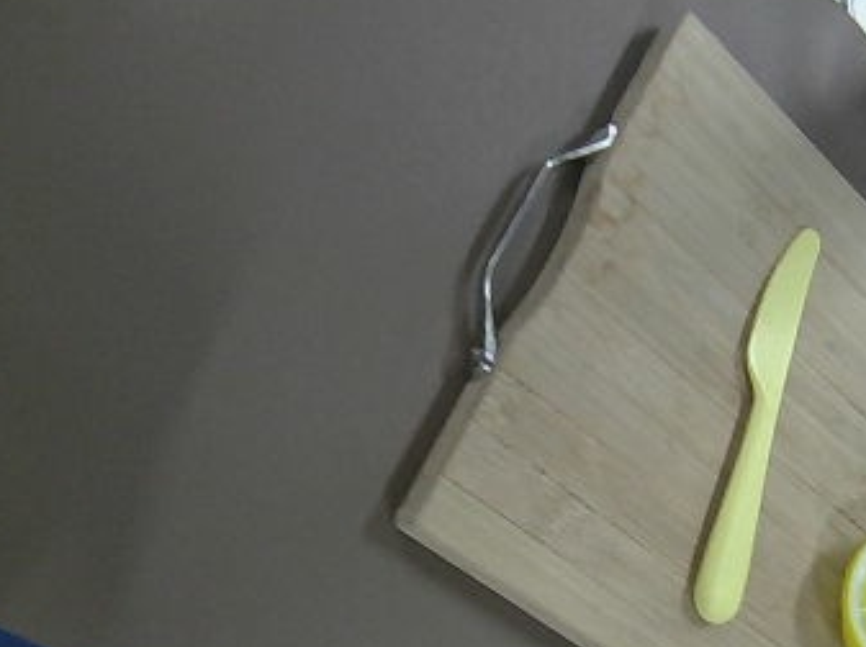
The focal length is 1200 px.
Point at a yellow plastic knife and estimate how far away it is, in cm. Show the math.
Position in the image: (720, 584)
Opposite edges: (711, 622), (797, 234)
Apparent span = √((797 − 711)² + (622 − 234)²) = 397 px
Actual span ≈ 16.7 cm
Distance from the camera = focal length × actual span / apparent span = 1200 × 16.7 / 397 = 50.5 cm
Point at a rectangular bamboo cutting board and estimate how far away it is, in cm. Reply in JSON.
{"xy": [571, 476], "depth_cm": 43.2}
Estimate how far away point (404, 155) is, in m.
0.413
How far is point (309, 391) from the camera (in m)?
0.390
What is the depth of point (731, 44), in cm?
50.3
